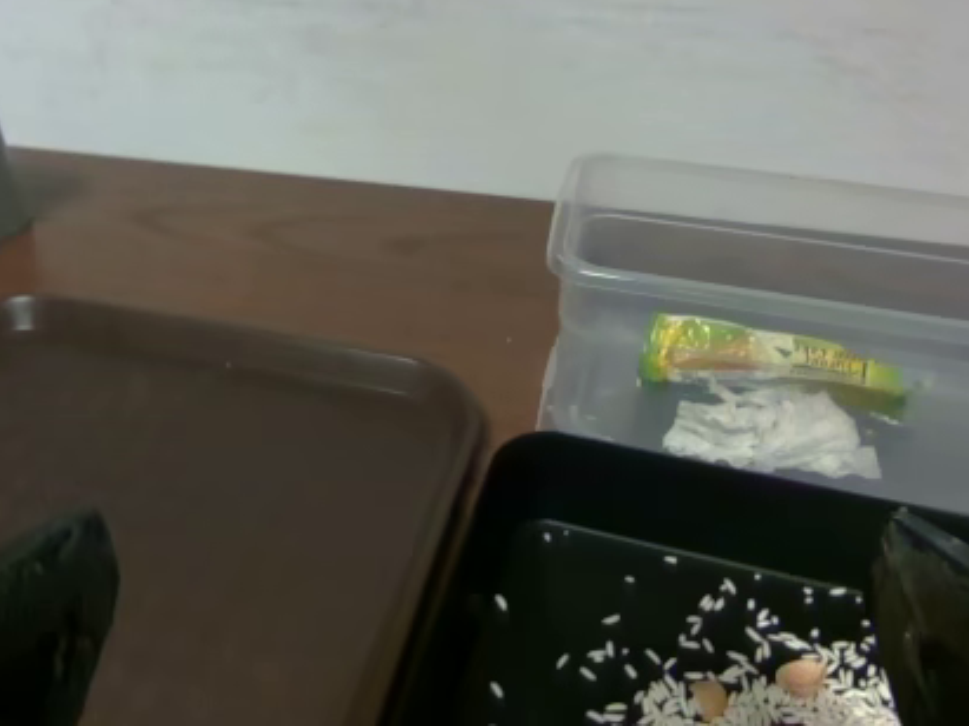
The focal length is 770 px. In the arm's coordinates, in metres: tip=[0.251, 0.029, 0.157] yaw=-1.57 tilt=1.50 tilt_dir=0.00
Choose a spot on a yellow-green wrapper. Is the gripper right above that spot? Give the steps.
Yellow-green wrapper: at (701, 347)
Where the gripper would land: below the image
Gap right in the image ~ 0.104 m
Gap up in the image ~ 0.243 m
Image right, in the arm's axes = (cos(yaw), sin(yaw)) = (cos(-1.57), sin(-1.57)) = (0.001, -1.000)
Image up, in the arm's axes = (-sin(yaw), cos(yaw)) = (1.000, 0.001)
Move = gap right * image right + gap up * image up = 0.104 * (0.001, -1.000) + 0.243 * (1.000, 0.001) = (0.243, -0.104) m
Target = tip + move = (0.251, 0.029) + (0.243, -0.104) = (0.494, -0.075) m
Length of the move = sqrt(0.243**2 + (-0.104)**2) = 0.264 m
Lined up (within 0.02 m)? 0.264 >= 0.02, so no
